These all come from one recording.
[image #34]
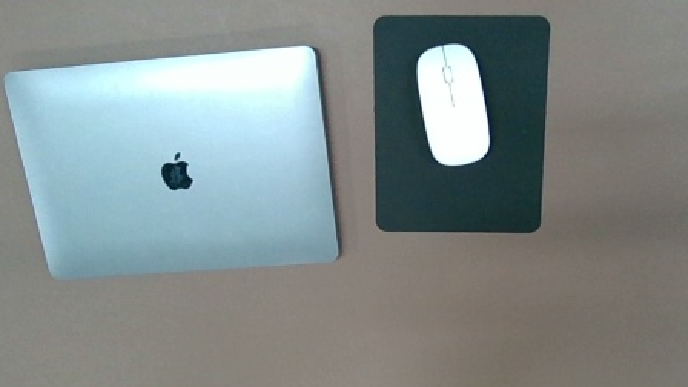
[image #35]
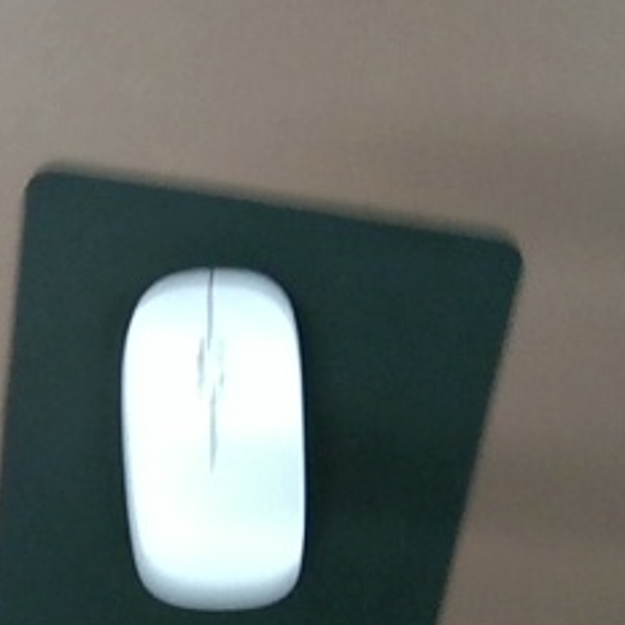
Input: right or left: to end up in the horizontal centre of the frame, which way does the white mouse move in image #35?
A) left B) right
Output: B) right
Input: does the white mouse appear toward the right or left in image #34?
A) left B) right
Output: B) right
